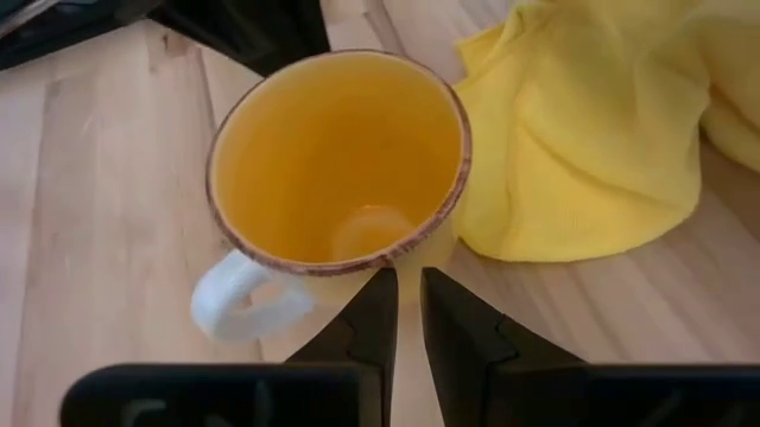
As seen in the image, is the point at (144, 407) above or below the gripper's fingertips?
Below.
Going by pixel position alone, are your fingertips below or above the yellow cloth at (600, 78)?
Below.
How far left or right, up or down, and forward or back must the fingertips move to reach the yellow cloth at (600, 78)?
4.5 in to the right; 2.1 in up; 5.1 in forward.
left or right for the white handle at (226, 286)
Left.
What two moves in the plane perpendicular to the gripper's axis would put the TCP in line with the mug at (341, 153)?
1.0 in to the left; 0.9 in up.
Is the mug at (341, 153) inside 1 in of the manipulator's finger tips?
No.
